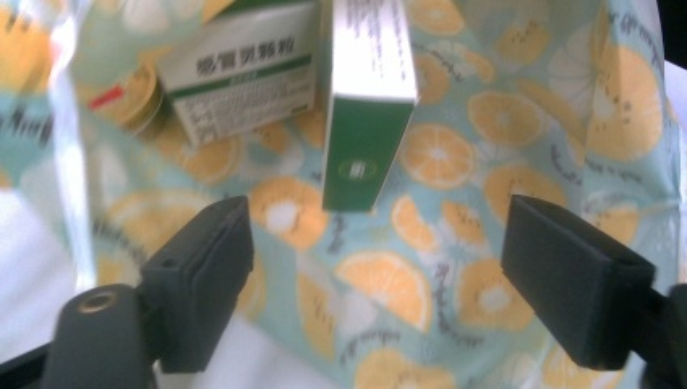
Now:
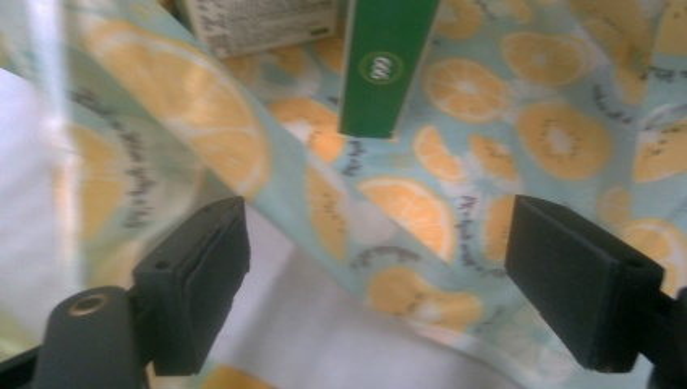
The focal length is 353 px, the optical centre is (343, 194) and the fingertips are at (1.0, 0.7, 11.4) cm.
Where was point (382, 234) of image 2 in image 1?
[366, 318]
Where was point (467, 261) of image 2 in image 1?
[444, 328]
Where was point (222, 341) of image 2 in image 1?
out of view
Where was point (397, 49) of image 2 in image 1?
[372, 154]
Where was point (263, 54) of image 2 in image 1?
[247, 134]
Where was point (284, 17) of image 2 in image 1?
[266, 103]
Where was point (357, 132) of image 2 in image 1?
[339, 208]
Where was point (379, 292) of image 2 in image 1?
[366, 379]
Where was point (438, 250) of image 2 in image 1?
[417, 320]
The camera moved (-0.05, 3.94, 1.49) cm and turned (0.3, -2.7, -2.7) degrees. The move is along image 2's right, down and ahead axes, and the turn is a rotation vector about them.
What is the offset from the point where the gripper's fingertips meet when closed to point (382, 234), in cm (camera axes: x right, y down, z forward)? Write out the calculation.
In image 1: (366, 318)
Lens distortion: small
Corrected for the turn = (366, 318) rotated by (-0.3, 2.7, 2.7) degrees = (377, 322)
Disparity in y = 322 - 234 = 88 px
Pixels from centre = 322 - 194 = 128 px
Depth = (focal length · move down - pixels from centre · move ahead) / disparity = (353 · 3.94 - 128 · 1.49) / 88 = (1390.82 - 190.72) / 88 = 1200.1 / 88 = 13.6 cm
Right of the camera = (x - centre x) · depth / focal length = (382 - 343) · 13.6 / 353 = 1.5 cm
Down from the camera = (y - centre y) · depth / focal length = (234 - 194) · 13.6 / 353 = 1.5 cm
Offset = (right, down, depth) - fingertips = (1.5, 1.5, 13.6) - (1.0, 0.7, 11.4) = (0.5, 0.8, 2.2) cm
Between the fingers? no
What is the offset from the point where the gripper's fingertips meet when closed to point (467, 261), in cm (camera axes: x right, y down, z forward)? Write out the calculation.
In image 1: (444, 328)
Lens distortion: small
Corrected for the turn = (444, 328) rotated by (-0.3, 2.7, 2.7) degrees = (456, 337)
Disparity in y = 337 - 261 = 76 px
Pixels from centre = 337 - 194 = 143 px
Depth = (focal length · move down - pixels from centre · move ahead) / disparity = (353 · 3.94 - 143 · 1.49) / 76 = (1390.82 - 213.07) / 76 = 1177.75 / 76 = 15.5 cm
Right of the camera = (x - centre x) · depth / focal length = (467 - 343) · 15.5 / 353 = 5.4 cm
Down from the camera = (y - centre y) · depth / focal length = (261 - 194) · 15.5 / 353 = 2.9 cm
Offset = (right, down, depth) - fingertips = (5.4, 2.9, 15.5) - (1.0, 0.7, 11.4) = (4.4, 2.2, 4.1) cm
Between the fingers? no
